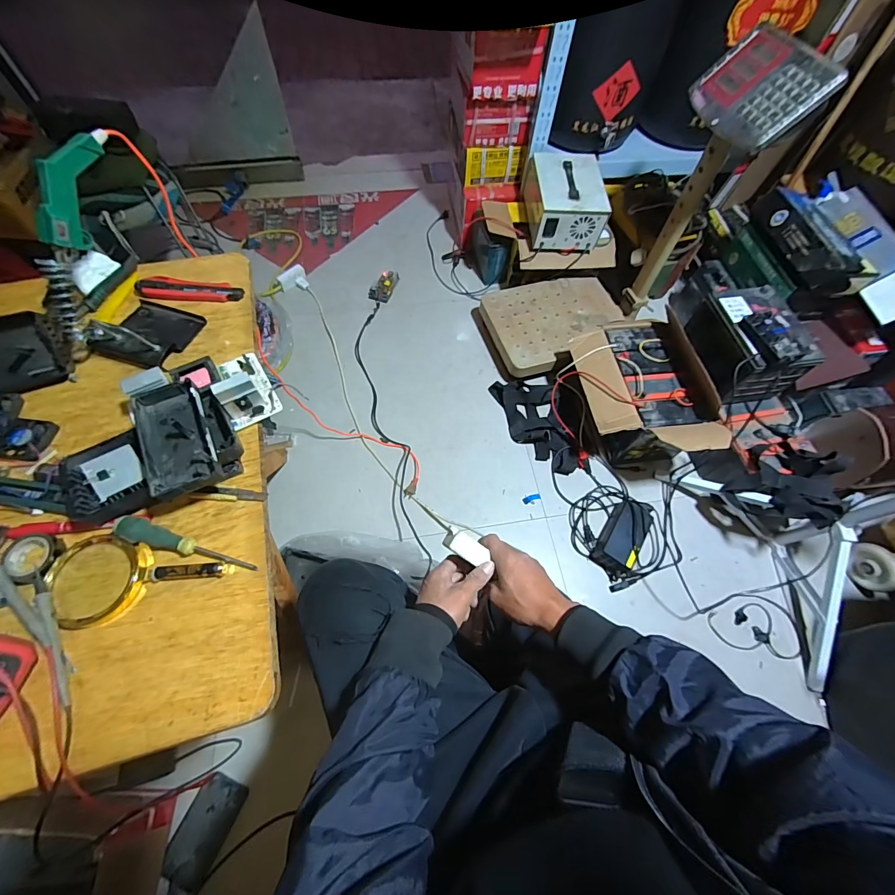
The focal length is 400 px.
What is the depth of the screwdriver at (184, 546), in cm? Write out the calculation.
Edge pixels: (113, 525), (257, 567)
Actual size across the line of sight ~ 16.0 cm
Size in pixels = sqrt((257 - 113)**2 + (567 - 525)**2) = 150 px
Distance from the camera = focal length * actual size / size in pixels = 400 * 16.0 / 150 = 42.7 cm
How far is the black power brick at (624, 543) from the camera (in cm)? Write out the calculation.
Edge pixels: (648, 505), (609, 577)
Actual size across the line of sight ~ 20.6 cm
Size in pixels = sqrt((648 - 609)**2 + (577 - 505)**2) = 82 px
Distance from the camera = focal length * actual size / size in pixels = 400 * 20.6 / 82 = 100.5 cm
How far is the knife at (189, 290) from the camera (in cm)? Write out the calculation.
Edge pixels: (134, 287), (244, 293)
Actual size across the line of sight ~ 16.6 cm
Size in pixels = sqrt((244 - 134)**2 + (293 - 287)**2) = 110 px
Distance from the camera = focal length * actual size / size in pixels = 400 * 16.6 / 110 = 60.4 cm
